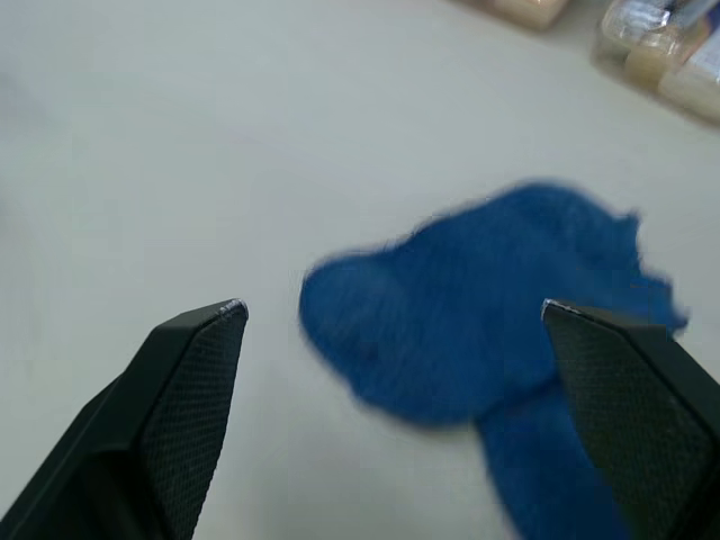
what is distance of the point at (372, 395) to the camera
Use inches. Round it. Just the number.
6

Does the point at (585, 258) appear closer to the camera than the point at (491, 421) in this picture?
No.

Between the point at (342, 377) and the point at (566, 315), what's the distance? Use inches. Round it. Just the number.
3

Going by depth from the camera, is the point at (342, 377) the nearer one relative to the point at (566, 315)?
No.

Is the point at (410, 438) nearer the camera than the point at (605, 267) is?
Yes.

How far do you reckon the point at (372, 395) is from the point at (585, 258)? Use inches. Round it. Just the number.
4

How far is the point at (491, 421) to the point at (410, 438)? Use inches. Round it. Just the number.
1

